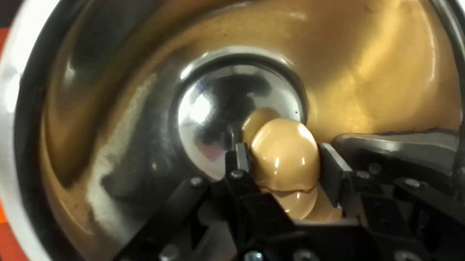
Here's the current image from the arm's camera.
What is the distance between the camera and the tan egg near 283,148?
Approx. 15.1 cm
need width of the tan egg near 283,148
Approx. 3.9 cm
